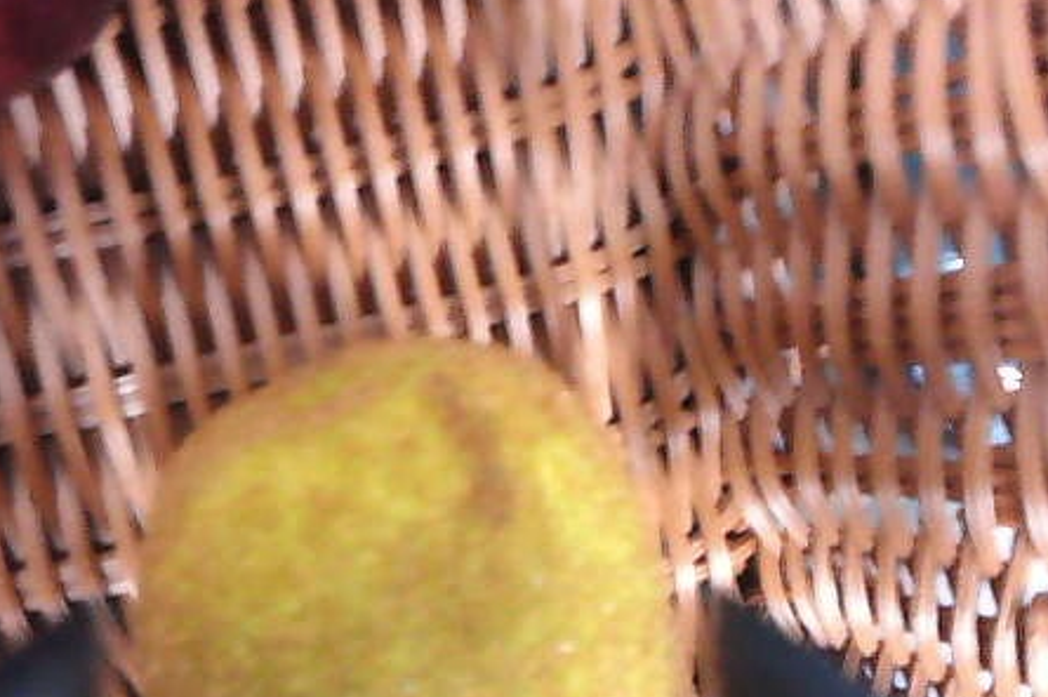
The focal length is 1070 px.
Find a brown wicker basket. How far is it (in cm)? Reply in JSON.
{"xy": [728, 104], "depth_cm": 12.9}
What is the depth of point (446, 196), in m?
0.138
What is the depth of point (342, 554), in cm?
9.9
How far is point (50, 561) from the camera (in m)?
0.139
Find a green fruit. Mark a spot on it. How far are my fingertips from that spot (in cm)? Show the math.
Where the fingertips would meet: pixel (416, 615), depth ≈ 12.3 cm
Green fruit: pixel (408, 658), depth ≈ 9.8 cm
Forward = object depth − fingertip depth = 9.8 − 12.3 = -2.5 cm
Right of the fingertips ≈ -0.1 cm
Down from the fingertips ≈ -0.2 cm
Straight-line distance = √(forward² + right² + down²) = √((-2.5)² + (-0.1)² + (-0.2)²) = 2.5 cm
